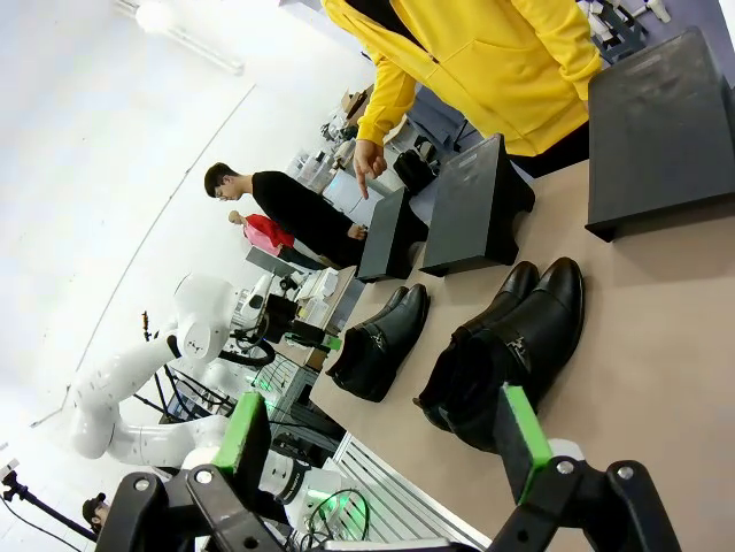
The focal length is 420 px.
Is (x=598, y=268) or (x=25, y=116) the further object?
(x=25, y=116)

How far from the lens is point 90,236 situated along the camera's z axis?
13.139 ft

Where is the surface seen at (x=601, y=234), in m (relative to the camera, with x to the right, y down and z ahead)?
(0.299, -0.064, 0.475)

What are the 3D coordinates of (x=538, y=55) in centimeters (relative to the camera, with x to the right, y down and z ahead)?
(33.1, -44.4, 68.0)

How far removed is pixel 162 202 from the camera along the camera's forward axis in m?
4.415

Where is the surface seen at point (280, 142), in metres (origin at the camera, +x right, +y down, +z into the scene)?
(-1.114, -1.805, 5.025)

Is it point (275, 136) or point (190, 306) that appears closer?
point (190, 306)

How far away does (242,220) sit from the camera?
4.651 metres

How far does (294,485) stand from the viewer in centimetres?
97.7

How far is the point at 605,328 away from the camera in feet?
1.426

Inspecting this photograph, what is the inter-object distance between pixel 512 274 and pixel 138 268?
471.3 cm

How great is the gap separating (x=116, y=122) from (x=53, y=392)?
3262 millimetres

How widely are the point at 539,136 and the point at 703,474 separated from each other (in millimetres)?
775

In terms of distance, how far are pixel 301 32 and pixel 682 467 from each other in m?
4.842

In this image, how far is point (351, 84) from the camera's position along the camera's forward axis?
4549 millimetres

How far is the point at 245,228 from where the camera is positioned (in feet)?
15.008

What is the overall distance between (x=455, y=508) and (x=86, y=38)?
5907 mm

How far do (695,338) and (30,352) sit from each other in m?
5.408

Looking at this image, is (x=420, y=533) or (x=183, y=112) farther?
(x=183, y=112)

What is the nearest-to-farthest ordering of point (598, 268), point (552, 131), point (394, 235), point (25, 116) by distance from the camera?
1. point (598, 268)
2. point (552, 131)
3. point (394, 235)
4. point (25, 116)

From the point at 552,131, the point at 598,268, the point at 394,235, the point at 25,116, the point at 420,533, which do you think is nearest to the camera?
the point at 598,268

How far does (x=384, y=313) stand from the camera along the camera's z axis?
898mm

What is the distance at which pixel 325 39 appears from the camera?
4018 mm
